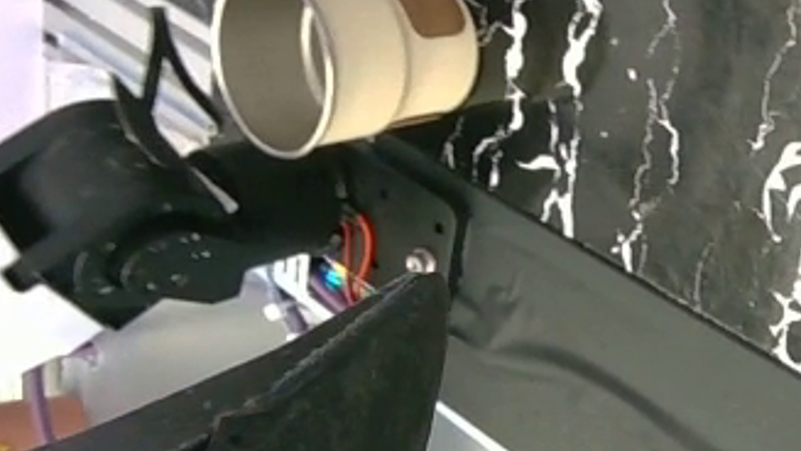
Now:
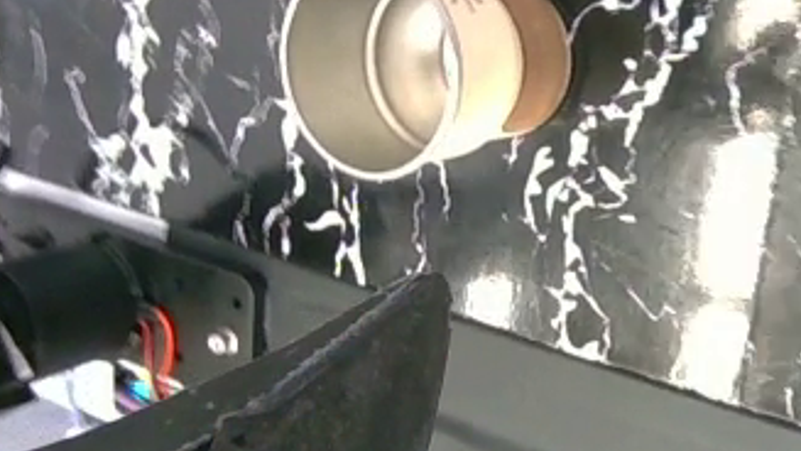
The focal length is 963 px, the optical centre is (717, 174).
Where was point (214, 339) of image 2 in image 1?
[412, 258]
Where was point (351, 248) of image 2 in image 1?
[562, 197]
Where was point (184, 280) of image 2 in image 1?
[389, 193]
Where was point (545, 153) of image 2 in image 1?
[796, 148]
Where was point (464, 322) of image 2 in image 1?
[677, 307]
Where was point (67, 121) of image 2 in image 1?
hidden
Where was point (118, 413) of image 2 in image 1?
[311, 297]
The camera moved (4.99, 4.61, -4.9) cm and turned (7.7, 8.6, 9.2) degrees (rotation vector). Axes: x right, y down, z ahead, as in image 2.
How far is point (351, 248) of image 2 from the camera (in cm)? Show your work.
Same point in image 1: (562, 197)
Lens distortion: small
Without the rotation = (562, 197) rotated by (-7.7, -8.6, -9.2) degrees = (423, 369)
Shift in y = 369 − 248 = 121 px
Pixels from centre = 369 − 174 = 195 px
Depth = (focal length × move down − pixels from centre × move ahead) / shift = (963 × 4.61 − 195 × (-4.9)) / 121 = (4439.43 − (-955.5)) / 121 = 5394.93 / 121 = 44.6 cm
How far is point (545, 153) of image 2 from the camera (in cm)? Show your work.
Same point in image 1: (796, 148)
Lens distortion: small
Without the rotation = (796, 148) rotated by (-7.7, -8.6, -9.2) degrees = (657, 277)
Shift in y = 277 − 153 = 124 px
Pixels from centre = 277 − 174 = 103 px
Depth = (focal length × move down − pixels from centre × move ahead) / shift = (963 × 4.61 − 103 × (-4.9)) / 124 = (4439.43 − (-504.7)) / 124 = 4944.13 / 124 = 39.9 cm
